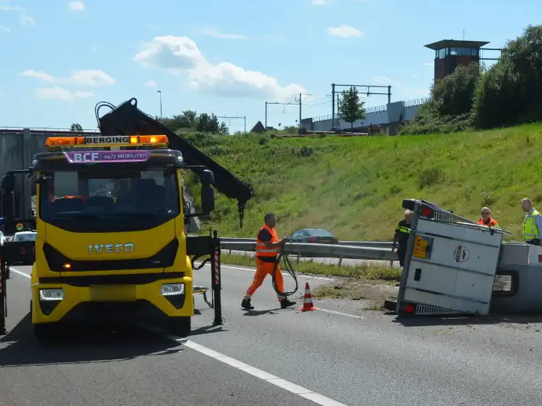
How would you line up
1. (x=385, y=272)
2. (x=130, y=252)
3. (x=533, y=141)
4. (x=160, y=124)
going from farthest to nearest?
(x=533, y=141)
(x=385, y=272)
(x=160, y=124)
(x=130, y=252)

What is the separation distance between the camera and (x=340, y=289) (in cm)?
1836

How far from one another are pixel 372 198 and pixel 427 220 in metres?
37.4

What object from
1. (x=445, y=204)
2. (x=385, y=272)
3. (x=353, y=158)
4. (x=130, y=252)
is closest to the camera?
(x=130, y=252)

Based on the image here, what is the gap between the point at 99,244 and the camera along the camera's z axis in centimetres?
1082

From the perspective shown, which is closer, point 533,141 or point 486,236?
point 486,236

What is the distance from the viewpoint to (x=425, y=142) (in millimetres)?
66095

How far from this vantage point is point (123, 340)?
38.6 ft

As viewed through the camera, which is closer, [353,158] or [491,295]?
[491,295]

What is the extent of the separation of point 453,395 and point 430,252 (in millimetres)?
5896

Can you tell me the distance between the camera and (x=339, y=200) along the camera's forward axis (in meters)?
52.6

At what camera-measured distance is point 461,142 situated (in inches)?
2410

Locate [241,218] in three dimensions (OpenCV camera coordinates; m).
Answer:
(-0.60, 0.31, 18.86)

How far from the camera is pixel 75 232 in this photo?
10.8 meters

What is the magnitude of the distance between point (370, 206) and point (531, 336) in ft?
126

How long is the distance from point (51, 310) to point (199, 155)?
6.80m

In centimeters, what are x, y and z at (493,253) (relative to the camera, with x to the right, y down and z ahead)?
(312, 71, 1307)

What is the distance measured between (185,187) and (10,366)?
137 inches

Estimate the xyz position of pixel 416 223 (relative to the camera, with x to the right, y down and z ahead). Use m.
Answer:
(2.08, 0.29, 13.36)

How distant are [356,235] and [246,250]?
10.7 m

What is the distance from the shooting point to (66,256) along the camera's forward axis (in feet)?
35.4

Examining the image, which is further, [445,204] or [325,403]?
[445,204]

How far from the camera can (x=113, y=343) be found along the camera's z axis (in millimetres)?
11509
